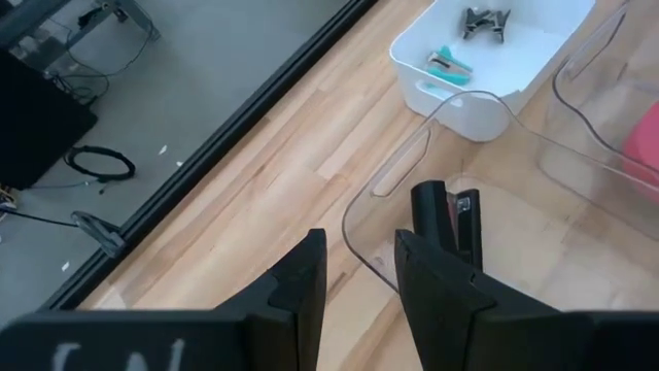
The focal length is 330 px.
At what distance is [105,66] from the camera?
2.530 metres

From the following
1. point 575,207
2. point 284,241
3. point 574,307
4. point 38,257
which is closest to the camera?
point 574,307

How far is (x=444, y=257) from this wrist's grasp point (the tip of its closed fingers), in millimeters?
31

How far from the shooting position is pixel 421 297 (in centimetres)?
8.2

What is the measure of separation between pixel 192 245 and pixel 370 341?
0.801 feet

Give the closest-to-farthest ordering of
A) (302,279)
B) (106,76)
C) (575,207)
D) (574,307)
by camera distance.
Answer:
1. (302,279)
2. (574,307)
3. (575,207)
4. (106,76)

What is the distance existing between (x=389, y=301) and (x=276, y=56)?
6.404 feet

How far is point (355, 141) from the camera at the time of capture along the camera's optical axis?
0.417m

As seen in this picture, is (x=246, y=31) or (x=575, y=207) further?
(x=246, y=31)

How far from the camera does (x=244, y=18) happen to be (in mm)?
2349

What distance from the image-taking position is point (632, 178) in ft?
0.865

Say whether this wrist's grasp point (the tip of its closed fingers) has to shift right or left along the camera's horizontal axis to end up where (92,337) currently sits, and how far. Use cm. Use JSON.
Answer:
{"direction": "left", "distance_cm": 3.6}

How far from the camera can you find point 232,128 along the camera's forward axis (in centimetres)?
46.5

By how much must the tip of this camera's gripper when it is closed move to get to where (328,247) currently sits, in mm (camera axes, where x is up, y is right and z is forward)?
(-44, -14, 251)

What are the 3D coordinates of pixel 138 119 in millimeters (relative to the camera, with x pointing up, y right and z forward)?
(441, -1222, 2088)

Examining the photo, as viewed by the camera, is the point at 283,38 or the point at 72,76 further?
the point at 72,76

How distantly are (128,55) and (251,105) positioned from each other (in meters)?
2.676

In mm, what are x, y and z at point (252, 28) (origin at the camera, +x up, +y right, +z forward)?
(1083, -537, 2239)

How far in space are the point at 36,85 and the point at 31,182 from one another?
0.591 meters

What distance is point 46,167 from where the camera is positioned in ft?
6.793

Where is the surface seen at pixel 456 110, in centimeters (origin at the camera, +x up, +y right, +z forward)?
(8.0, 12.7, 34.0)

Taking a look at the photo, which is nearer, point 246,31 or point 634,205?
point 634,205

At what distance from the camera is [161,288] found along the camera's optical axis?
395 millimetres

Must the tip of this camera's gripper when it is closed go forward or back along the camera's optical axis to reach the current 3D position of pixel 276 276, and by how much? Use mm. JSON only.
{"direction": "back", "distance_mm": 38}

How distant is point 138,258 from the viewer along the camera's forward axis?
1.397 feet

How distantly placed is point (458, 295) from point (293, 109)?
1.435 ft

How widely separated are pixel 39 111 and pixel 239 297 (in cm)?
266.0
